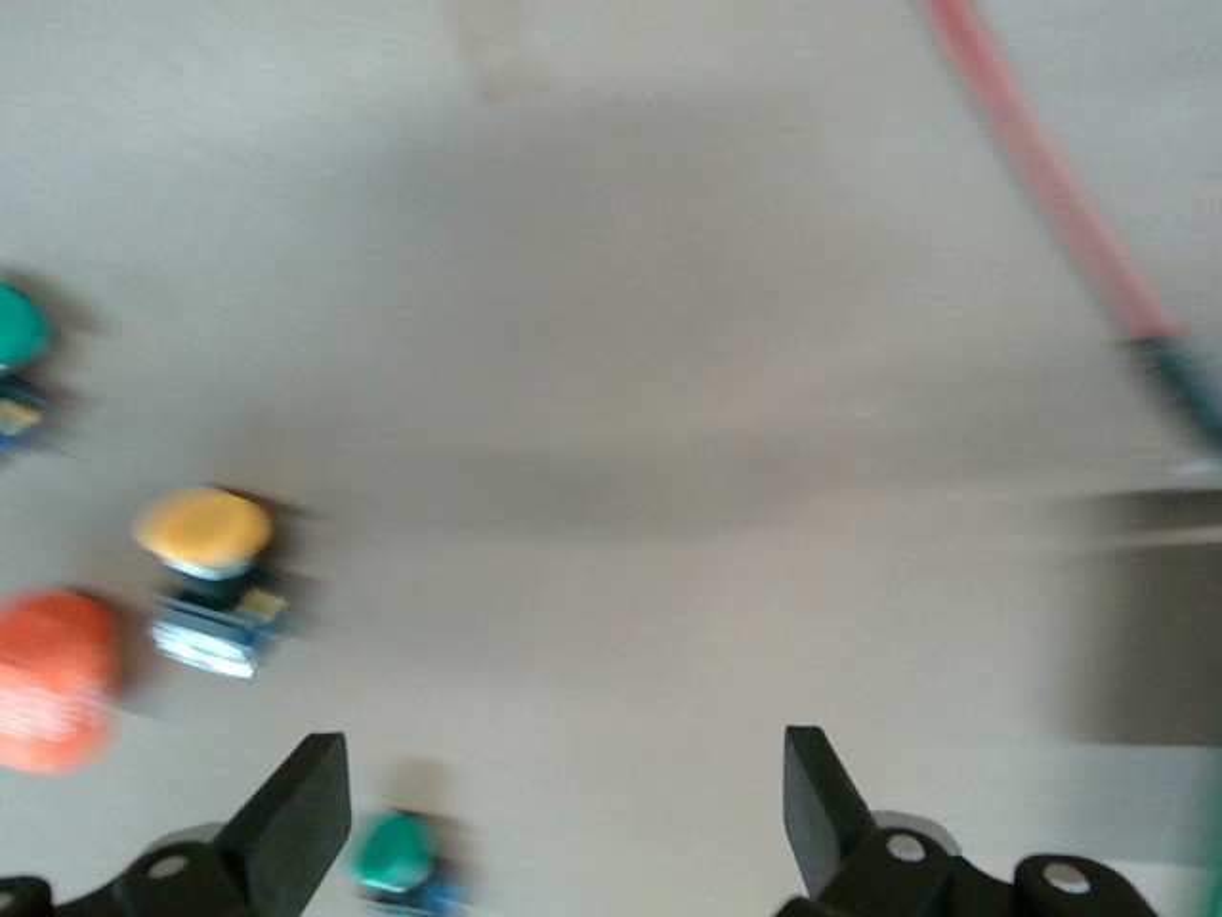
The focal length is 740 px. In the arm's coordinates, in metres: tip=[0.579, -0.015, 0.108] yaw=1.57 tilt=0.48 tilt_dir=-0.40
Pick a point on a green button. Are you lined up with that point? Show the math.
Green button: at (23, 323)
Where the gripper would land: (651, 477)
Error right in the picture ≈ -0.226 m
Error up in the picture ≈ 0.052 m
Picture right, in the arm's axes = (cos(yaw), sin(yaw)) = (cos(1.57), sin(1.57)) = (0.001, 1.000)
Picture up, in the arm's axes = (-sin(yaw), cos(yaw)) = (-1.000, 0.001)
Move = error right × picture right + error up × picture up = -0.226 × (0.001, 1.000) + 0.052 × (-1.000, 0.001) = (-0.052, -0.226) m
Target = tip + move = (0.579, -0.015) + (-0.052, -0.226) = (0.527, -0.241) m
Length of the move = √((-0.052)² + (-0.226)²) = 0.232 m
Lined up (within 0.02 m)? 0.232 ≥ 0.02, so no
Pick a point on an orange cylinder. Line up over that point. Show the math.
Orange cylinder: at (58, 635)
Where the gripper would land: (651, 477)
Error right in the picture ≈ -0.271 m
Error up in the picture ≈ -0.095 m
Picture right, in the arm's axes = (cos(yaw), sin(yaw)) = (cos(1.57), sin(1.57)) = (0.001, 1.000)
Picture up, in the arm's axes = (-sin(yaw), cos(yaw)) = (-1.000, 0.001)
Move = error right × picture right + error up × picture up = -0.271 × (0.001, 1.000) + (-0.095) × (-1.000, 0.001) = (0.095, -0.271) m
Target = tip + move = (0.579, -0.015) + (0.095, -0.271) = (0.674, -0.286) m
Length of the move = √(0.095² + (-0.271)²) = 0.287 m
Lined up already (within 0.02 m)? 0.287 ≥ 0.02, so no
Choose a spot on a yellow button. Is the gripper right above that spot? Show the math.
Yellow button: at (201, 526)
Where the gripper would land: (651, 477)
Error right in the picture ≈ -0.174 m
Error up in the picture ≈ -0.026 m
Picture right, in the arm's axes = (cos(yaw), sin(yaw)) = (cos(1.57), sin(1.57)) = (0.001, 1.000)
Picture up, in the arm's axes = (-sin(yaw), cos(yaw)) = (-1.000, 0.001)
Move = error right × picture right + error up × picture up = -0.174 × (0.001, 1.000) + (-0.026) × (-1.000, 0.001) = (0.026, -0.174) m
Target = tip + move = (0.579, -0.015) + (0.026, -0.174) = (0.605, -0.189) m
Length of the move = √(0.026² + (-0.174)²) = 0.176 m
Lined up (within 0.02 m)? 0.176 ≥ 0.02, so no
